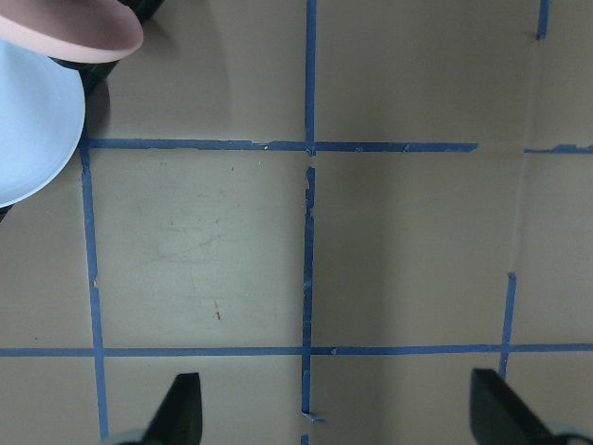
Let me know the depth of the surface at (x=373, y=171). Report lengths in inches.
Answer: 19.1in
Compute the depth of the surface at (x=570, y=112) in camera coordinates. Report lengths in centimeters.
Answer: 48.0cm
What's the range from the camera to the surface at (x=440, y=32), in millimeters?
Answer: 460mm
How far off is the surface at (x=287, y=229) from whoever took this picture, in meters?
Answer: 0.494m
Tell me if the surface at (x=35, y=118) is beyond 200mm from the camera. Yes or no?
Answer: yes
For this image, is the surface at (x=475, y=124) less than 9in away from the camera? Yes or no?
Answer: no
